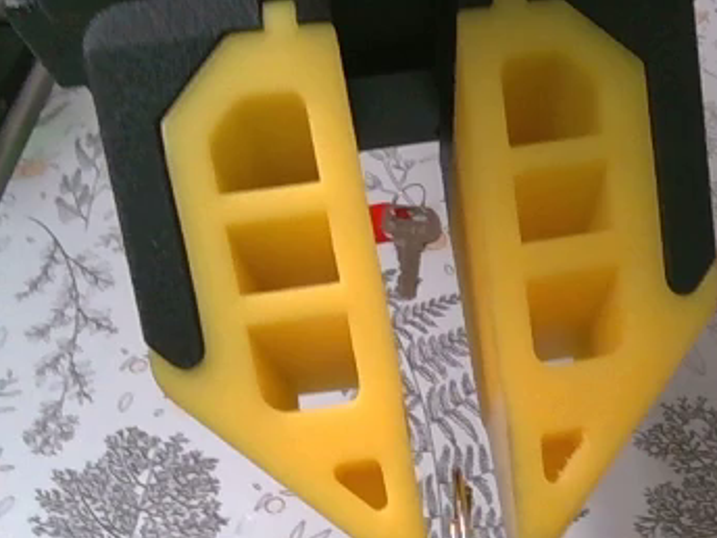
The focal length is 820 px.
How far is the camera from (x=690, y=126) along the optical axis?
0.289 feet

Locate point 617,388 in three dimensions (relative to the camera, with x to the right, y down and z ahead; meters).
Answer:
(0.029, 0.013, 0.087)

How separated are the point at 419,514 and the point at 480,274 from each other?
0.028 meters

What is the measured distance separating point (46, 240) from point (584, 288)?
0.319m

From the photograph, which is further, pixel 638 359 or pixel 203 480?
pixel 203 480

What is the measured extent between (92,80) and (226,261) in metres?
0.024

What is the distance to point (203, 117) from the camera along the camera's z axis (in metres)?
0.090

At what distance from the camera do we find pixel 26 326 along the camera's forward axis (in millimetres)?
332

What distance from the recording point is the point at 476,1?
0.089m

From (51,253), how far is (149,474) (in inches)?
4.96

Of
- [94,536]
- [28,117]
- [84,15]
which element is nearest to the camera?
[84,15]

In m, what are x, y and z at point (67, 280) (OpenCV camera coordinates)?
(-0.118, 0.005, 0.349)

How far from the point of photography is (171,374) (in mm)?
89

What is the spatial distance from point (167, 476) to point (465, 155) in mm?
218

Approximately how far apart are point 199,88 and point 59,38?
40 mm

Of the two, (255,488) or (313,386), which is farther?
(255,488)

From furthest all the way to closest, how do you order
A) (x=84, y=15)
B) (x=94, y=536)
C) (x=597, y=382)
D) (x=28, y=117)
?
(x=28, y=117) → (x=94, y=536) → (x=84, y=15) → (x=597, y=382)

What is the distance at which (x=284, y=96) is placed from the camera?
0.297ft

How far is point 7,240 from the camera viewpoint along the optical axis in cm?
36.9

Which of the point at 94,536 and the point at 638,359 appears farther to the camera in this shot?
the point at 94,536

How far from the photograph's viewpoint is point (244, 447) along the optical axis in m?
0.089

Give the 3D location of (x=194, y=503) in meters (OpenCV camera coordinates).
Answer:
(-0.053, 0.077, 0.270)

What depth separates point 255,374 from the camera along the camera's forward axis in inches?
3.49
